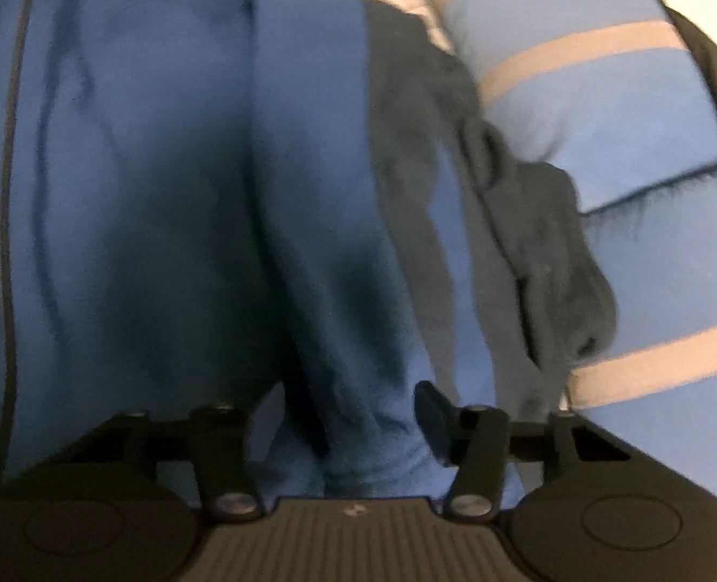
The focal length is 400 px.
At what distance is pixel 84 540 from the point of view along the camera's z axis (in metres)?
0.039

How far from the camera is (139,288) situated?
0.166 metres

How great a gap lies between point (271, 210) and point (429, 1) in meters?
0.550

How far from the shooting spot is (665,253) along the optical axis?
314 millimetres

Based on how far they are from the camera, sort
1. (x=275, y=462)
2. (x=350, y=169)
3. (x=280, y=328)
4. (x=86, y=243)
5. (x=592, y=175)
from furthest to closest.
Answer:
(x=592, y=175)
(x=350, y=169)
(x=280, y=328)
(x=275, y=462)
(x=86, y=243)

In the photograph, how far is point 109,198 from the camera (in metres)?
0.165

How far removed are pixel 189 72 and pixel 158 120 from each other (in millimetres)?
43

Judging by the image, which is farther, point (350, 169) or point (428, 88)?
point (428, 88)

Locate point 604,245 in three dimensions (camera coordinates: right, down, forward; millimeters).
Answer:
(256, -48, 359)

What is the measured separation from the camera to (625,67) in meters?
0.337

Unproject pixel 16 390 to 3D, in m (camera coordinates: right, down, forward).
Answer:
(-0.142, 0.041, 0.117)

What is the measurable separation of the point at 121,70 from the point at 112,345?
0.156 m

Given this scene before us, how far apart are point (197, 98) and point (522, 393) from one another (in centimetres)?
32.1

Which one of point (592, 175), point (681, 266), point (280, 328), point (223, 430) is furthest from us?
point (592, 175)

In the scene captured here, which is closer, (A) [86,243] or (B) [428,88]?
(A) [86,243]

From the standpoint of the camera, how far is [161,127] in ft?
0.616

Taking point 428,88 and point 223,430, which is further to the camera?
point 428,88

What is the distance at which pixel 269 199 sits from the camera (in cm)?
21.0

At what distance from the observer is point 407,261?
249 millimetres

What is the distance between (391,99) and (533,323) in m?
0.223

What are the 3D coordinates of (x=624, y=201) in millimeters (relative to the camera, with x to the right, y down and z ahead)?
(294, -99, 364)

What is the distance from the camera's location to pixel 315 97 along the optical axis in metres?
0.239

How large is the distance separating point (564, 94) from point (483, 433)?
44.8cm
